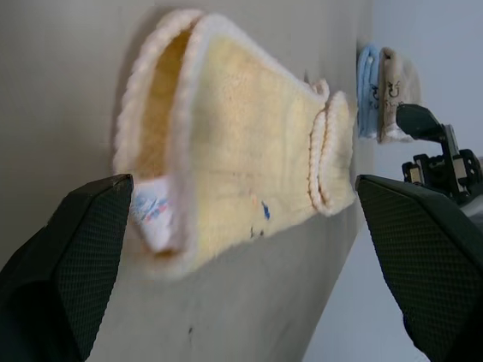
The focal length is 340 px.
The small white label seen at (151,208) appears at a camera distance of 11 cm.
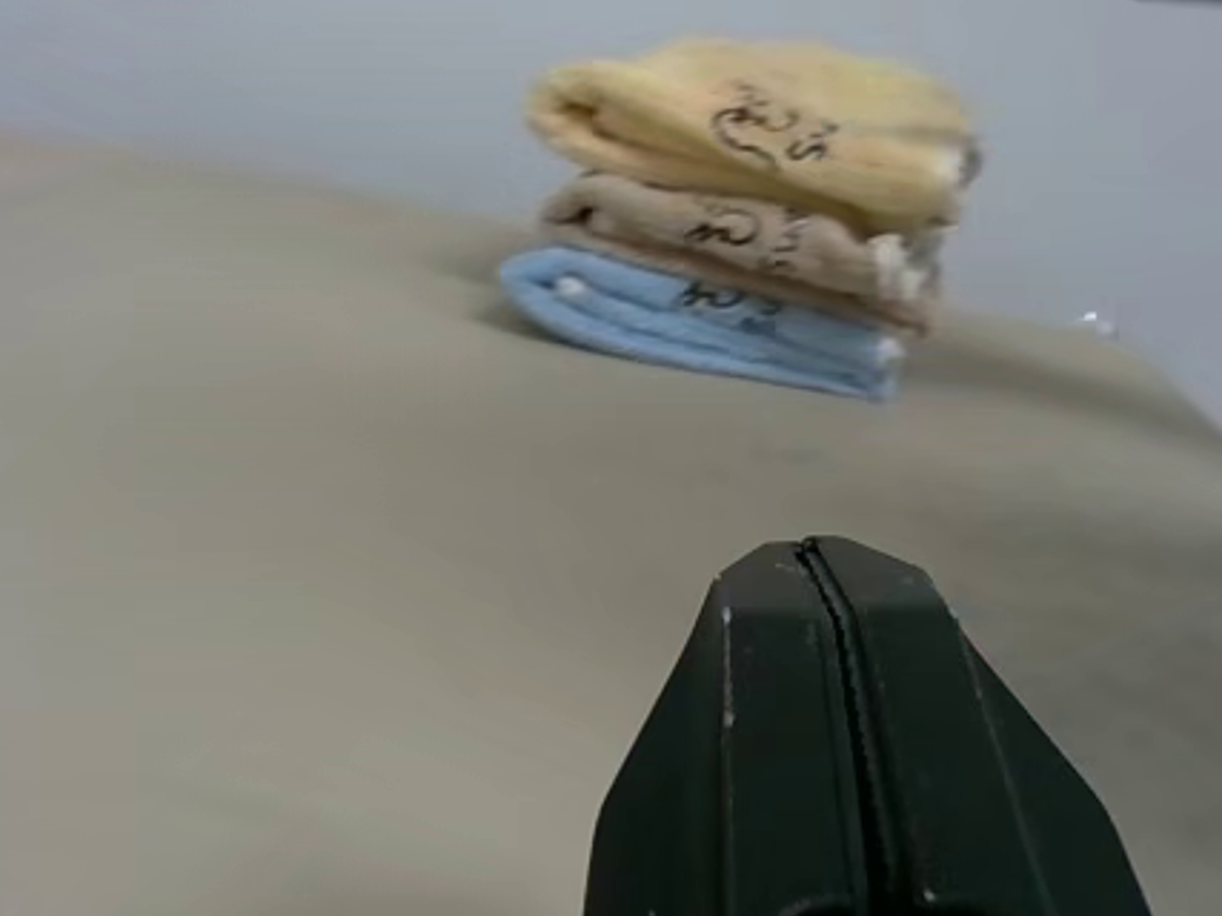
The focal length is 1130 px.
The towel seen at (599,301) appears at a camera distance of 43 cm.
